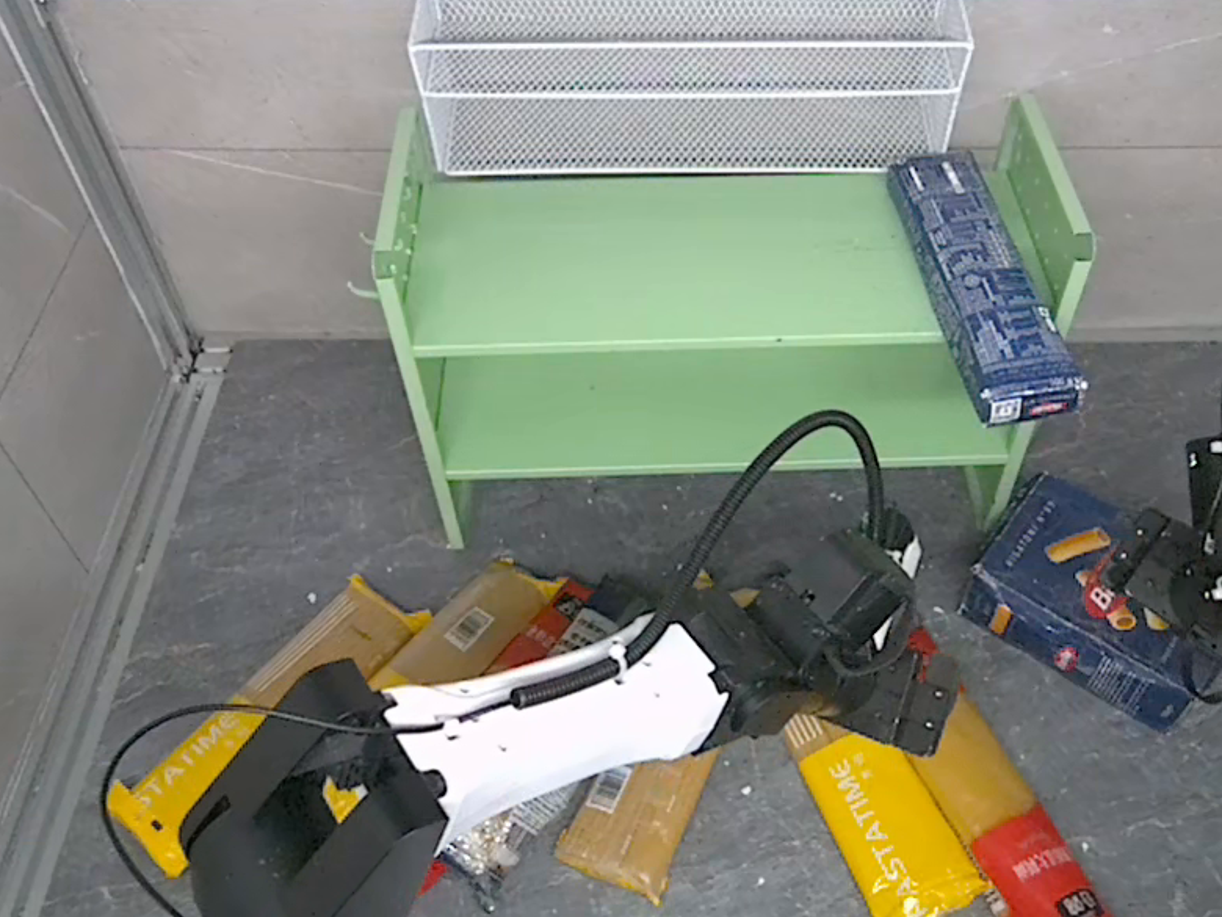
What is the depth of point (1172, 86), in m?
1.03
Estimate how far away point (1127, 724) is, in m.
0.95
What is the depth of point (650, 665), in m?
0.58
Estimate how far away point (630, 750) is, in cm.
57.5
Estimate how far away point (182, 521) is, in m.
1.09
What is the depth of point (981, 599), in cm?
98.0
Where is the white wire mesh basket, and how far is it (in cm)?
(500, 90), 101.9 cm
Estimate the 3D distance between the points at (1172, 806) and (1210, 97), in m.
0.63
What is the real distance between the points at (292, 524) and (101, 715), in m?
0.23
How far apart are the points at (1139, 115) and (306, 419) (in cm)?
86.3
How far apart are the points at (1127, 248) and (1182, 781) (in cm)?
53.1
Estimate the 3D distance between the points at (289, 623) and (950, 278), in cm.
63.5
